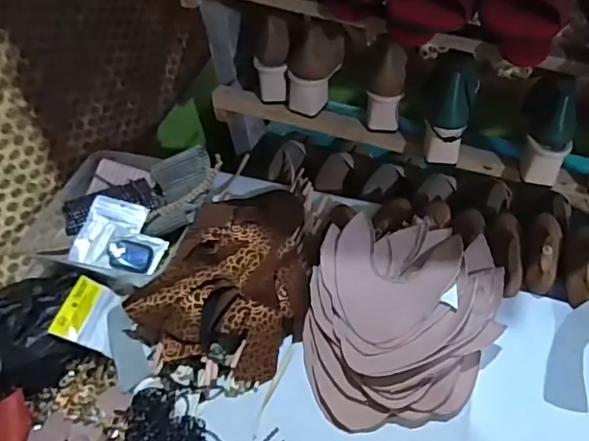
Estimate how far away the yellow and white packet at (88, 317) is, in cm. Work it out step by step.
Edge pixels: (47, 330), (113, 356)
Physical span ≈ 8.4 cm
Apparent span = √((113 − 47)² + (356 − 330)²) = 71 px
Focal length ≈ 520 px
Distance from the camera = focal length × physical span ÷ apparent span = 520 × 8.4 ÷ 71 = 61.5 cm
